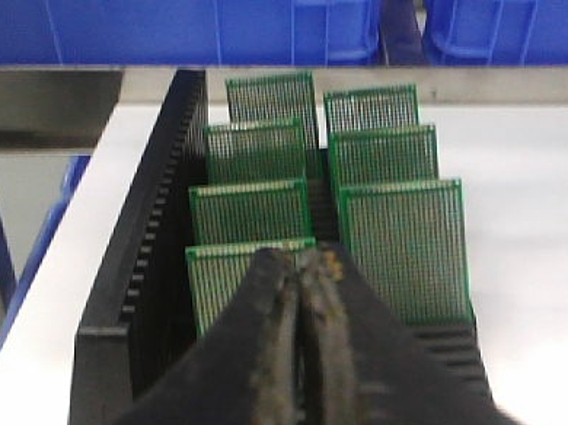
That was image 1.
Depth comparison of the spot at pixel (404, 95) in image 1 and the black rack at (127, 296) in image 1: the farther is the spot at pixel (404, 95) in image 1.
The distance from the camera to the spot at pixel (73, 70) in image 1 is 24.0 in.
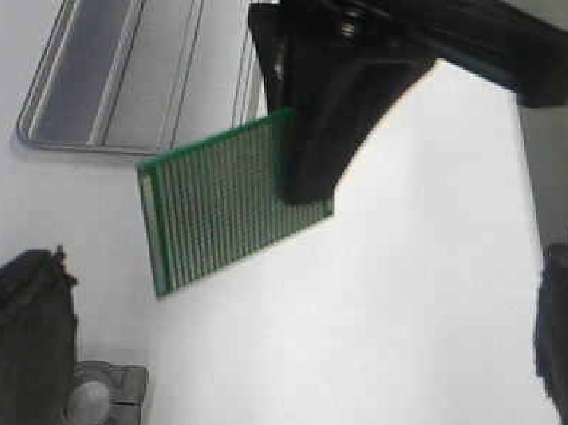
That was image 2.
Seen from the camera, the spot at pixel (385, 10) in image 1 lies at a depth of 27.1 in.
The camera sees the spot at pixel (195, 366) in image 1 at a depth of 3.4 in.
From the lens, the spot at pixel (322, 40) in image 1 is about 23.6 in away.
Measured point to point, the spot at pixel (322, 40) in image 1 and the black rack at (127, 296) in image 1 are 14.1 in apart.
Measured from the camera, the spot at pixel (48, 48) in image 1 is 23.9 in away.
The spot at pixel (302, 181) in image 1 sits 14.3 in from the camera.
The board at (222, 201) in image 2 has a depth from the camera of 9.3 in.
